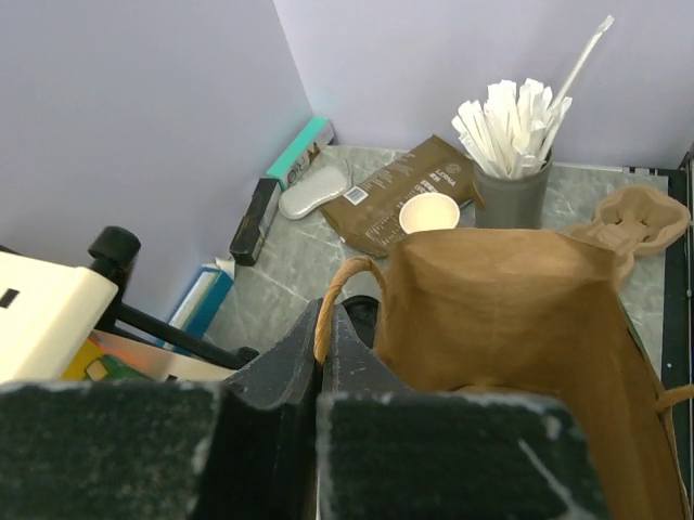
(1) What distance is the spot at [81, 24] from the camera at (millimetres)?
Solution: That's 497mm.
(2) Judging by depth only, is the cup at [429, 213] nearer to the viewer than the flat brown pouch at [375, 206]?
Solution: Yes.
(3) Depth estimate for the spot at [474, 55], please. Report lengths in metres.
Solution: Estimated at 0.709m.
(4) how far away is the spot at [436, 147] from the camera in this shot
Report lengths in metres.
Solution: 0.832m, roughly.
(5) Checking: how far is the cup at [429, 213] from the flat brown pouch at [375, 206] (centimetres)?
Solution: Roughly 16.0cm in a straight line.
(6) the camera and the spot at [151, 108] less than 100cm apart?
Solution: Yes.
